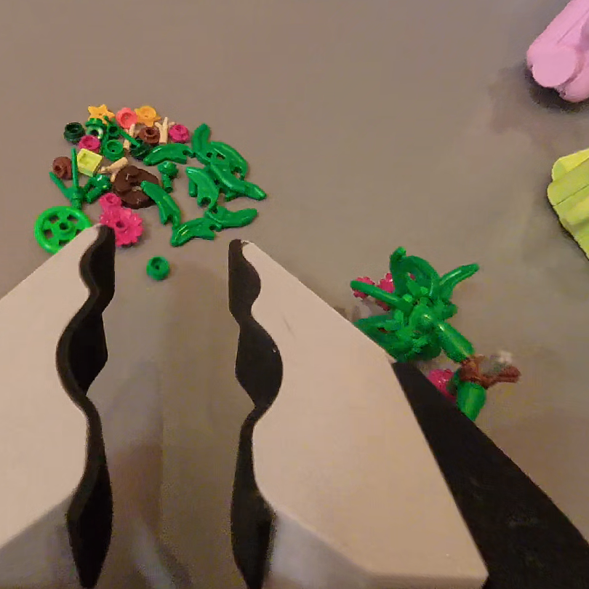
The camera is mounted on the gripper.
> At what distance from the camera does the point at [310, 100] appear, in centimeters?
25.3 cm.
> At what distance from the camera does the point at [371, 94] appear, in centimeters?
26.7 cm.
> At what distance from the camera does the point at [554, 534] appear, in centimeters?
7.5 cm.
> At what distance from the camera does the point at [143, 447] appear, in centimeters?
16.1 cm.
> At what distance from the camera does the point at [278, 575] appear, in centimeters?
7.5 cm.
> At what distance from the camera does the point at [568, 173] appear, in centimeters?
26.0 cm.
